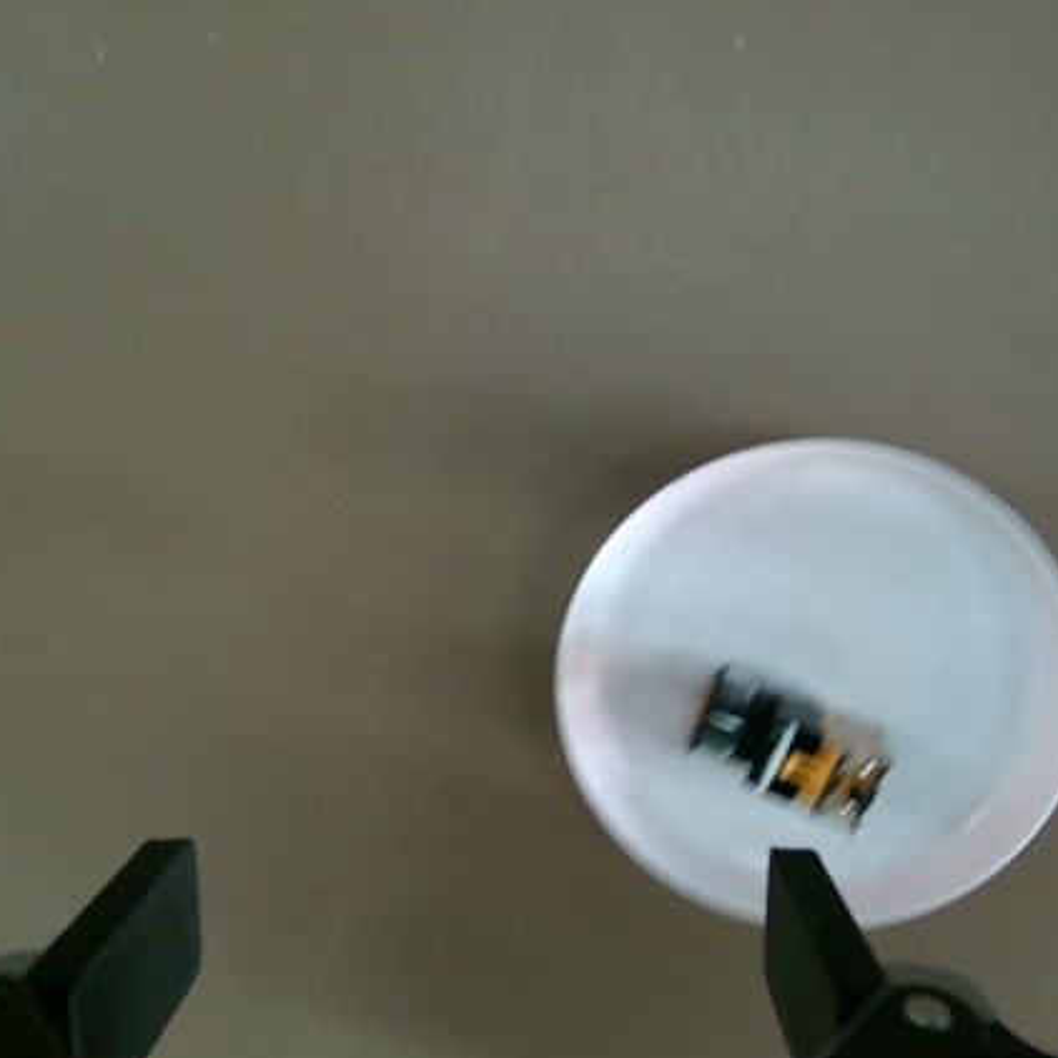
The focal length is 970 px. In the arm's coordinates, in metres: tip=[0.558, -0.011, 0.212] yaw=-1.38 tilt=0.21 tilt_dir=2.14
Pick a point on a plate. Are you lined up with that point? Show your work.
Plate: at (846, 570)
Going straight down, the gripper lands at: (627, 574)
Offset right in the picture ~ 0.079 m
Offset up in the picture ~ 0.003 m
Picture right, in the arm's axes = (cos(yaw), sin(yaw)) = (cos(-1.38), sin(-1.38)) = (0.190, -0.982)
Picture up, in the arm's axes = (-sin(yaw), cos(yaw)) = (0.982, 0.190)
Move = offset right * picture right + offset up * picture up = 0.079 * (0.190, -0.982) + 0.003 * (0.982, 0.190) = (0.018, -0.077) m
New position = tip + move = (0.558, -0.011) + (0.018, -0.077) = (0.576, -0.088) m
Length of the move = sqrt(0.018**2 + (-0.077)**2) = 0.079 m
Lined up (within 0.02 m)? 0.079 >= 0.02, so no
